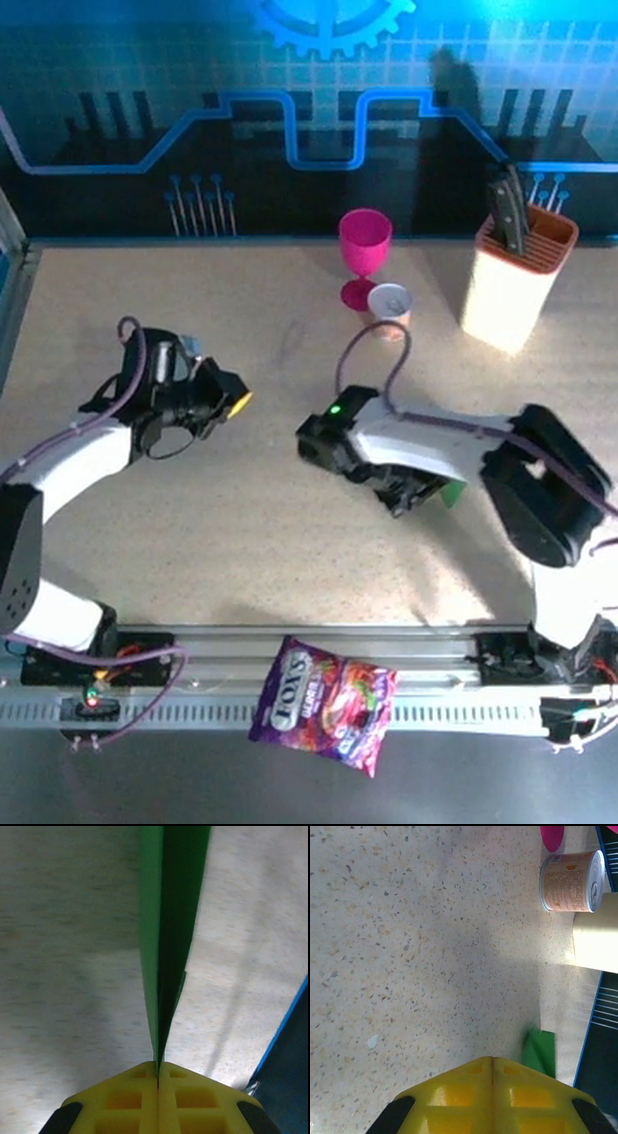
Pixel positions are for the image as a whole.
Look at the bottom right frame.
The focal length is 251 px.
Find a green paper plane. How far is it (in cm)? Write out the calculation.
Location: (540, 1050)
Endpoints: (521, 1052), (556, 1052)
Span in the image = 556 − 521 = 35 px
True span ≈ 5.2 cm
Distance from the camera = focal length × true span / span in the image = 251 × 5.2 / 35 = 37.3 cm
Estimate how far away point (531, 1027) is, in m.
0.389
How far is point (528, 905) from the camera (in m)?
0.314
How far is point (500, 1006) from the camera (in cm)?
30.4
